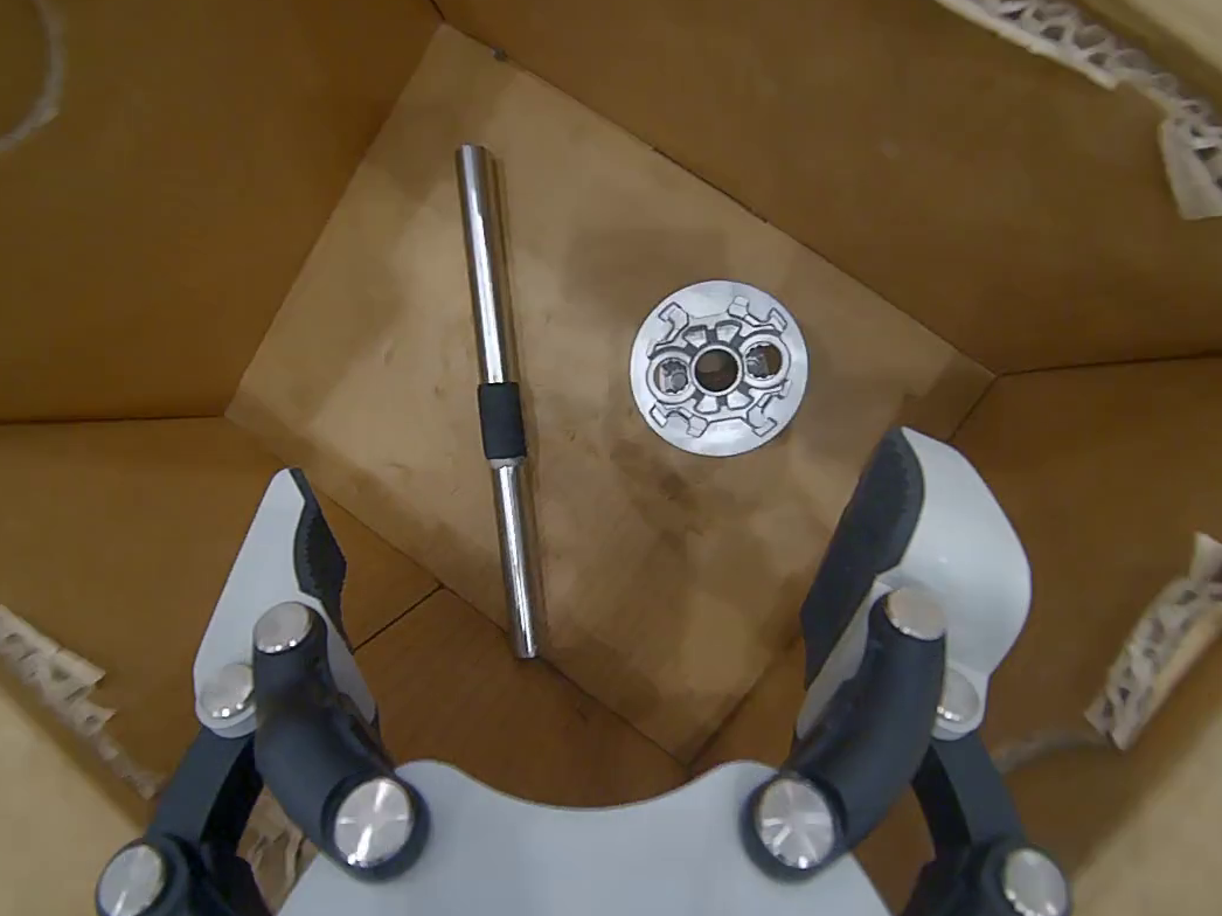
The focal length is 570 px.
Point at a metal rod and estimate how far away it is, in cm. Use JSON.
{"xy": [497, 404], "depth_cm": 24.5}
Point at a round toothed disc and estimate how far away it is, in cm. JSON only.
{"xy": [717, 369], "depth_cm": 24.4}
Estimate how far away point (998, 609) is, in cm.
7.6
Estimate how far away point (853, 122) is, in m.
0.142
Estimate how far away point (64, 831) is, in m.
0.123
